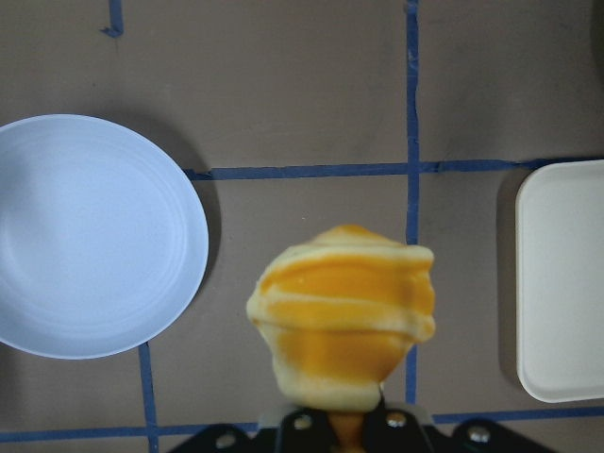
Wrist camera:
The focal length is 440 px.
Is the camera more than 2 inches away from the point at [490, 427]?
yes

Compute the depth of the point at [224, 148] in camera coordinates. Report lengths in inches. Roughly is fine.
15 inches

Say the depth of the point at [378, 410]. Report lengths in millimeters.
121 millimeters

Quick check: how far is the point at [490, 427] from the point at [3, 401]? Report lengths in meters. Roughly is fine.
0.46 meters

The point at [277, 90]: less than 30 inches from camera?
yes

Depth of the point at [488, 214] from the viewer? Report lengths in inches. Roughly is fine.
15 inches

